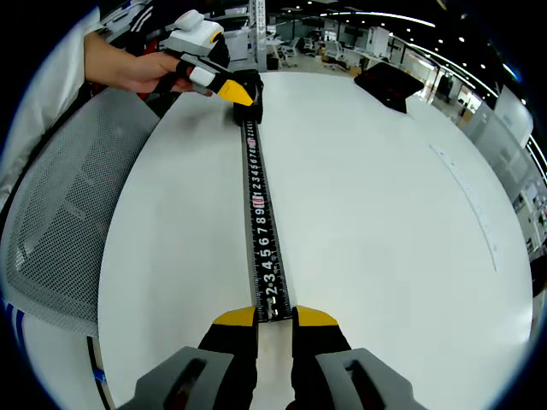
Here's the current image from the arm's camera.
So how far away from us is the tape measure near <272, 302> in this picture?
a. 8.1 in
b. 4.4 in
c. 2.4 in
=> b.
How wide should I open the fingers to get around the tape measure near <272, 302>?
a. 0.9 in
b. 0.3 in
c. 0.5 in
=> a.
